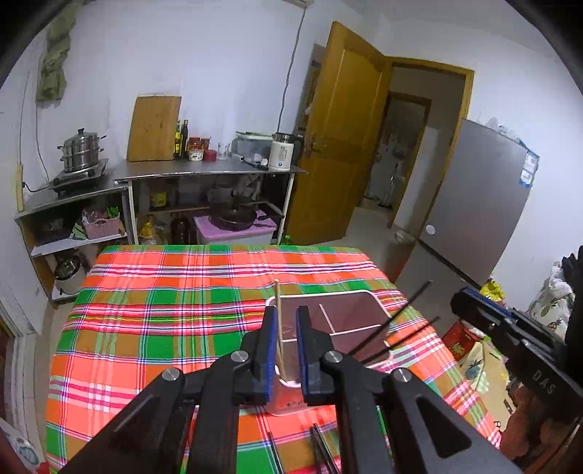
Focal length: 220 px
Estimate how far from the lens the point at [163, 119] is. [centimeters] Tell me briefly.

The estimated depth of the point at [163, 119] from the camera is 106.4 centimeters.

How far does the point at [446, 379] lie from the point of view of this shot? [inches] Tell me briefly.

Along the camera's viewing axis, the point at [446, 379] is 12.2 inches out.

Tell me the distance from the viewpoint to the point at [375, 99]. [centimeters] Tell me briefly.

The depth of the point at [375, 99] is 151.7 centimeters.

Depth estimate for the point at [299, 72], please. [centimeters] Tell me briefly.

The z-distance from the camera to the point at [299, 72] is 137.8 centimeters.

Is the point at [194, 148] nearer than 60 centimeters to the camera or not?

No.

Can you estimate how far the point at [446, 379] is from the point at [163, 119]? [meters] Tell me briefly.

From the point at [163, 119] to the point at [446, 379] it is 1.740 meters.

